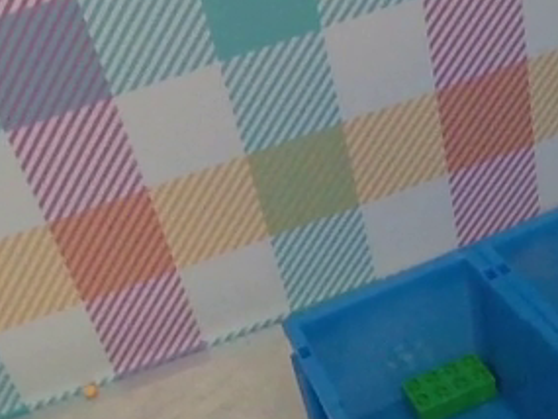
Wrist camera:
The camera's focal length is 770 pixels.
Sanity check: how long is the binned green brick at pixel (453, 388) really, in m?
~0.064 meters.

